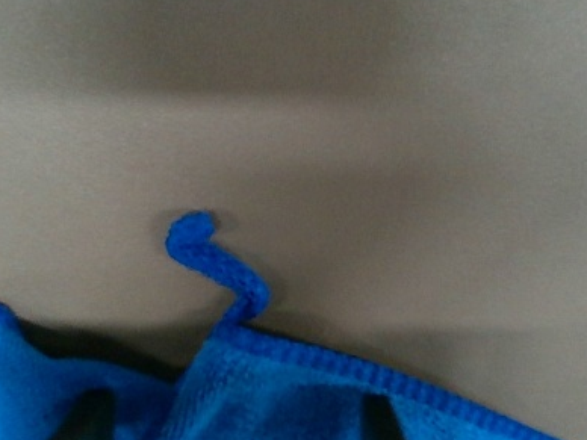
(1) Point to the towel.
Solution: (276, 393)
